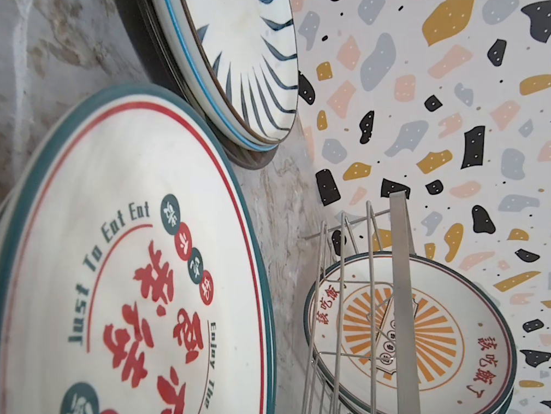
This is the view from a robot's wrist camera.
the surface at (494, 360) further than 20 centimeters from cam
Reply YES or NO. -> YES
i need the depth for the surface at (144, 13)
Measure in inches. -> 7.9 inches
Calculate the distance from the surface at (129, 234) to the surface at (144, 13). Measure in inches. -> 4.9 inches
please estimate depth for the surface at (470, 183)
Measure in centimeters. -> 58.4 centimeters
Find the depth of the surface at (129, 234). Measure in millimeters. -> 138 millimeters
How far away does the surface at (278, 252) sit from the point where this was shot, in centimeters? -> 37.9 centimeters
